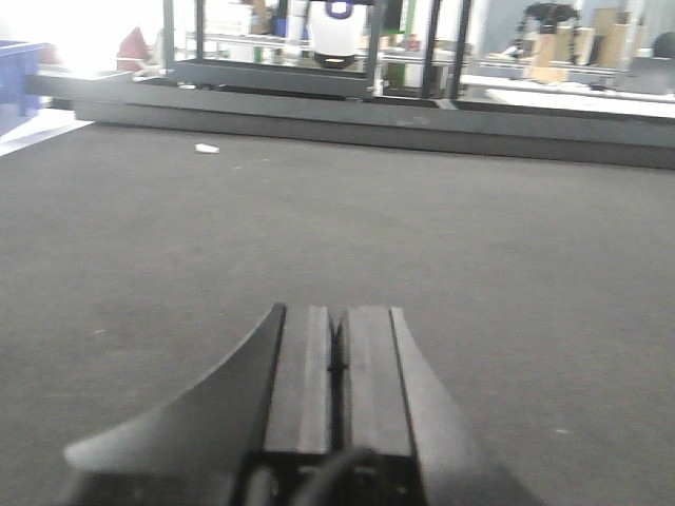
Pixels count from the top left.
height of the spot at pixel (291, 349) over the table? Around 159 millimetres.
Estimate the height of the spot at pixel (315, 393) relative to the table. Around 160 millimetres.
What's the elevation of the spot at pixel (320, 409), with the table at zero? Around 160 millimetres.
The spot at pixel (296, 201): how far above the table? Around 0 millimetres.
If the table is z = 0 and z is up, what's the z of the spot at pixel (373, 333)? Around 159 millimetres.
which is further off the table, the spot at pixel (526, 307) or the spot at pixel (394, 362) The spot at pixel (394, 362).
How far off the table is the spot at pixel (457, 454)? Around 162 millimetres.
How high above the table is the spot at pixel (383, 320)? Around 158 millimetres.
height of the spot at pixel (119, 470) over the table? Around 168 millimetres.
